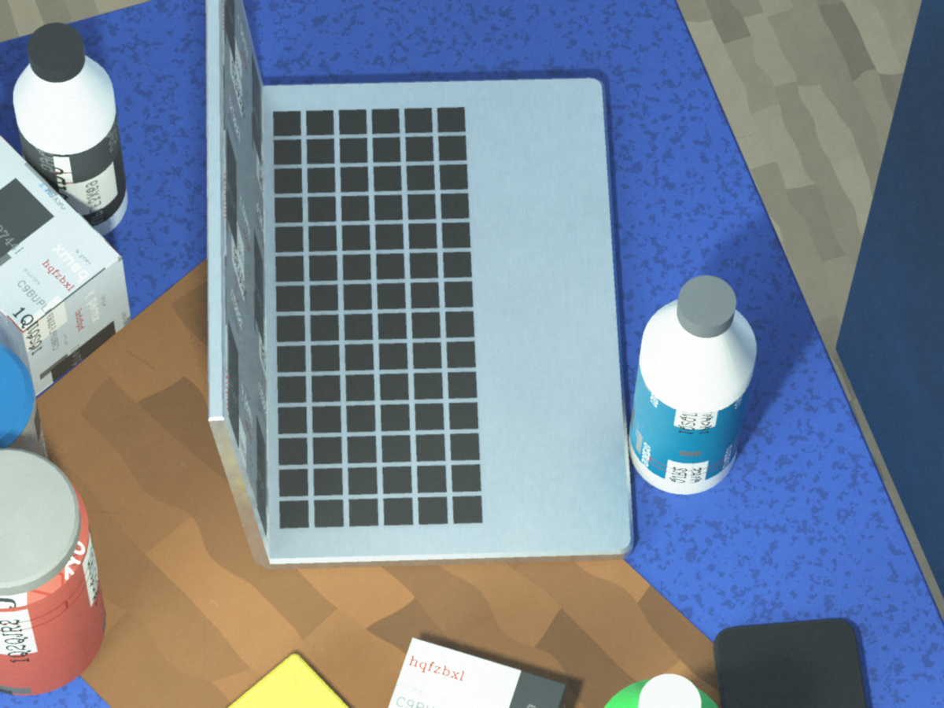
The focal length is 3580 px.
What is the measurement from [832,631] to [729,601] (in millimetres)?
59

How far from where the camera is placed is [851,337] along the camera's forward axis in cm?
289.1

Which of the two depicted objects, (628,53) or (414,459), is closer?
(414,459)

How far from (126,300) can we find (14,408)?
14.3 centimetres

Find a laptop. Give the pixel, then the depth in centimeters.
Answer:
[413,316], 201.3 centimeters

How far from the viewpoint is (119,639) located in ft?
6.353

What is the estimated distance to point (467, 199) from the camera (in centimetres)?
204.7

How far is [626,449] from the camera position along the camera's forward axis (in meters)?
1.981

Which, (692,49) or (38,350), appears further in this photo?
(692,49)

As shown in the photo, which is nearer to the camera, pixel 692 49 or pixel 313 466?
pixel 313 466

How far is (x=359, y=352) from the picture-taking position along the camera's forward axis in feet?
6.569

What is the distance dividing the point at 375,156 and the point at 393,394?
0.153 metres

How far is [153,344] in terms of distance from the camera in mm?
2017

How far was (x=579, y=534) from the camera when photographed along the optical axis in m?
1.957

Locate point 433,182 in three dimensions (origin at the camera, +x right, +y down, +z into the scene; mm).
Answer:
(-22, -99, 2052)

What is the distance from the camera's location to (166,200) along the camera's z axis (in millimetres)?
2060

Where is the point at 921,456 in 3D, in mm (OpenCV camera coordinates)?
(351, 80, 2794)

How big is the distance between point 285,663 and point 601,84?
0.411 meters
